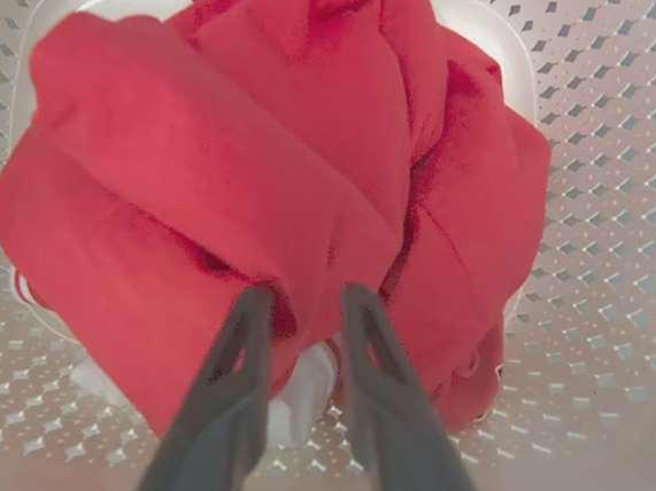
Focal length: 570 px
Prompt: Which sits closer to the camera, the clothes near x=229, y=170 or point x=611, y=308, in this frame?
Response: The clothes near x=229, y=170 sits closer.

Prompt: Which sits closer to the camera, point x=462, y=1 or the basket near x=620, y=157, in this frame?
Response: The basket near x=620, y=157 sits closer.

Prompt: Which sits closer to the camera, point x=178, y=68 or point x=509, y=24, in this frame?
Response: Point x=178, y=68 sits closer.

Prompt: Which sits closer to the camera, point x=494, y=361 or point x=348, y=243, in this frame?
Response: Point x=348, y=243 sits closer.

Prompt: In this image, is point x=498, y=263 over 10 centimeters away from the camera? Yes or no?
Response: yes

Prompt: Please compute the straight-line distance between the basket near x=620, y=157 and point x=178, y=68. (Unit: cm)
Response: About 19.0 centimeters apart.

